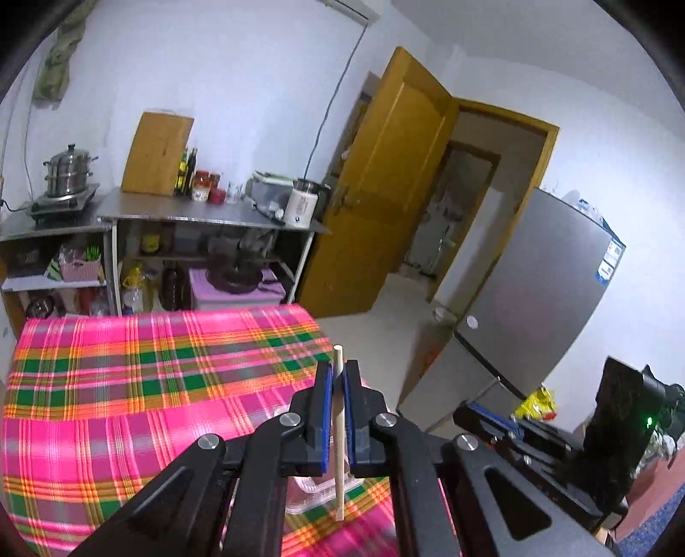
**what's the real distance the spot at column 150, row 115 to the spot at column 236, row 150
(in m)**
Around 0.584 m.

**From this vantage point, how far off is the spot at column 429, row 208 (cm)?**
Around 342.1 cm.

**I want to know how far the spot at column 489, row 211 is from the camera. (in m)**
Around 2.471 m.

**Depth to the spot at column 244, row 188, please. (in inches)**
Around 56.6 in.

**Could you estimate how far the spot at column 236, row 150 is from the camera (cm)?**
Around 126.9 cm.

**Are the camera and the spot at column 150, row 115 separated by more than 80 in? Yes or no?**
No.

